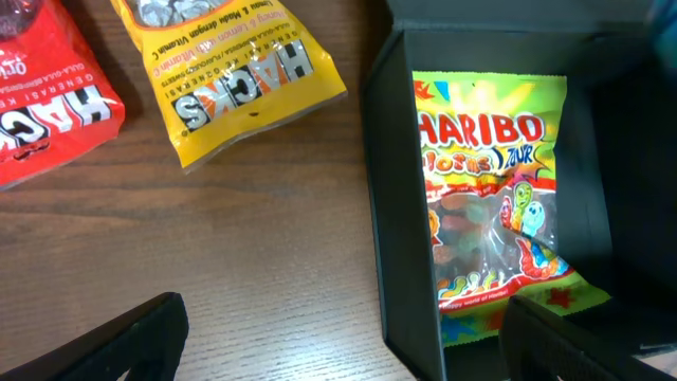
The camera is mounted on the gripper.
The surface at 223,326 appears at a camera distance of 9in.
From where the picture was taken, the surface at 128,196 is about 8in away.
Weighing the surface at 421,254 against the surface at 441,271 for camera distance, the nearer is the surface at 421,254.
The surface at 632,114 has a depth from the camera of 10in.
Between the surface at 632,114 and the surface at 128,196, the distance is 14in.
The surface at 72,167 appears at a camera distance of 8in.
